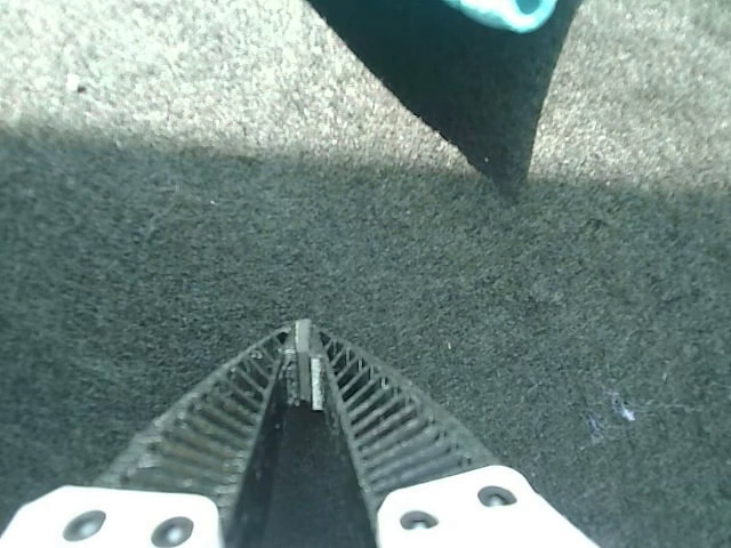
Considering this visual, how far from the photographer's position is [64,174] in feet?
0.445

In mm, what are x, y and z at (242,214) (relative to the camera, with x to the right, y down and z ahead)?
(-29, -14, 138)

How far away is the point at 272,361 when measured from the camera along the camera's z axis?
11.8 cm

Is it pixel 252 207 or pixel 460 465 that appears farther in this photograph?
pixel 252 207

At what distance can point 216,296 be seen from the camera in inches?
5.40

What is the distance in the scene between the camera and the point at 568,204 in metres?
0.141

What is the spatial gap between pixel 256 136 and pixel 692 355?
0.132 metres

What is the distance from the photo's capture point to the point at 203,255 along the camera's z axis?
137 mm

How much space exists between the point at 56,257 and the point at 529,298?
0.125m

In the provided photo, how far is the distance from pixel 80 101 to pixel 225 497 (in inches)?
4.29

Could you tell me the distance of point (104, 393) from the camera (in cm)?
13.6

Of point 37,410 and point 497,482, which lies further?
point 37,410

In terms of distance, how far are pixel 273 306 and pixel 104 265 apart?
4.5 cm

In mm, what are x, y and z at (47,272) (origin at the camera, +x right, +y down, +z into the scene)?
(-79, 2, 136)

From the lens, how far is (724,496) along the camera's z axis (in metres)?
0.143

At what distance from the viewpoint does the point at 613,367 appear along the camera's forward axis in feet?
0.464

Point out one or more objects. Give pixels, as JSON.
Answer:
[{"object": "turquoise shirt", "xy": [503, 10]}]
